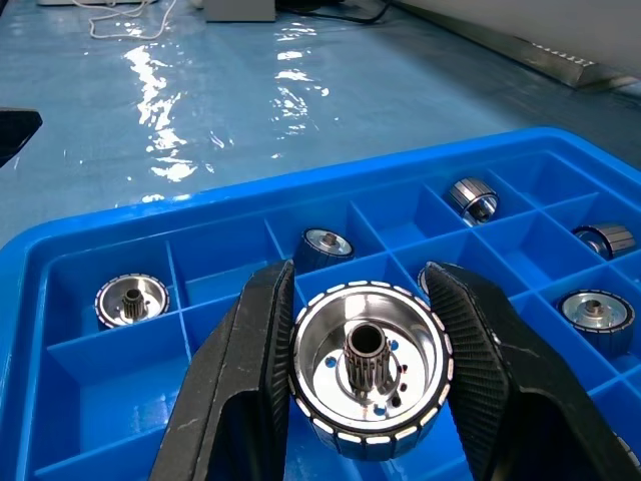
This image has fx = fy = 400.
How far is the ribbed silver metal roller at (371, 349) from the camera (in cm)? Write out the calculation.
Physical span ≈ 3.6 cm
Endpoints: (368, 459), (374, 281)
Span in pixels = √((374 − 368)² + (459 − 281)²) = 178 px
Distance = focal length × physical span / span in pixels = 400 × 3.6 / 178 = 8.1 cm
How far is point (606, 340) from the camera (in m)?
0.190
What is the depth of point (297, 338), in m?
0.084
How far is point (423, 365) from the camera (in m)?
0.082
